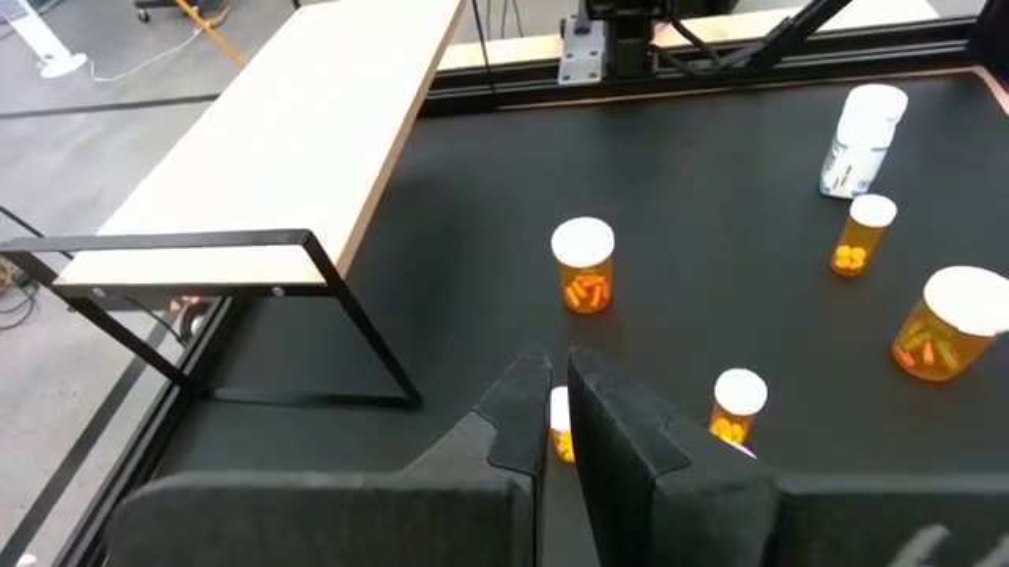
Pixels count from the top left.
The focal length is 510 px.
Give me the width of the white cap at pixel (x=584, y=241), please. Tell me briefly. Approximately 1.7 inches.
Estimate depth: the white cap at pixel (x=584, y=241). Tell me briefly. Its depth is about 14.7 inches.
